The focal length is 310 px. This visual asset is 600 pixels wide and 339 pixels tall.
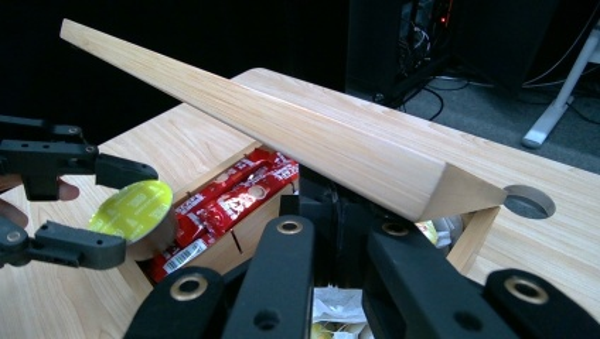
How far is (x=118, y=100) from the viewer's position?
0.88 m

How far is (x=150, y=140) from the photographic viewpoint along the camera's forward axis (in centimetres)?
50.2

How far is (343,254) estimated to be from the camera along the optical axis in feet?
0.27

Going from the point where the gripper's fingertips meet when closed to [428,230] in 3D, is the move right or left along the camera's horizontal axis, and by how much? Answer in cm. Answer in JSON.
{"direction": "right", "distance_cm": 9.3}

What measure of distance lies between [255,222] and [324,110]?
29.1cm

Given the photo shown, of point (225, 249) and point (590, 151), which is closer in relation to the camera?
point (225, 249)

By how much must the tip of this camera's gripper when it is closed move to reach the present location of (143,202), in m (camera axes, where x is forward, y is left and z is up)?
(0.077, 0.105, -0.014)

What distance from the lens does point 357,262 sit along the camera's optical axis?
0.267 feet

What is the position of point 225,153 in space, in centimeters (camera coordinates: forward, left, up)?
(45.1, 10.8, 2.4)

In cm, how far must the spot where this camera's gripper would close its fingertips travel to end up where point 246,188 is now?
17.2

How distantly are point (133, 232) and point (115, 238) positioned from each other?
1.1cm

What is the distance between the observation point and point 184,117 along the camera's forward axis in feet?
1.78

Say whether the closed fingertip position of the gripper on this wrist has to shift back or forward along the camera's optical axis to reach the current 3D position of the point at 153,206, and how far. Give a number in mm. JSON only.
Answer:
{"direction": "forward", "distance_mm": 73}

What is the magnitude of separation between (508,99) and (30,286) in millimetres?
1948

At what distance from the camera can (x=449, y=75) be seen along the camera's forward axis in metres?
1.86

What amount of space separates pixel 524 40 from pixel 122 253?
5.335 feet

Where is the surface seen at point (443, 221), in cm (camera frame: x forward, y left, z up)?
(24.5, -11.5, -4.1)

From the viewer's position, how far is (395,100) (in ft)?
5.46

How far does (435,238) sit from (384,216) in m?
0.19

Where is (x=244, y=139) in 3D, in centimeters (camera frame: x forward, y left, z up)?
(47.3, 8.5, 4.6)

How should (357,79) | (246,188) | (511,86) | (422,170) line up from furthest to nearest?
(357,79) > (511,86) > (246,188) > (422,170)

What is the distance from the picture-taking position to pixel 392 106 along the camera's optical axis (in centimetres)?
164.5

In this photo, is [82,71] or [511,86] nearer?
[82,71]

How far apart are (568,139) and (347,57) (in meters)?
1.06

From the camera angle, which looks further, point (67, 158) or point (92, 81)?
point (92, 81)

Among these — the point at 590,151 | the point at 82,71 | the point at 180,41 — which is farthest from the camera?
the point at 590,151

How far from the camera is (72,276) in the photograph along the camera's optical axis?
32.3 centimetres
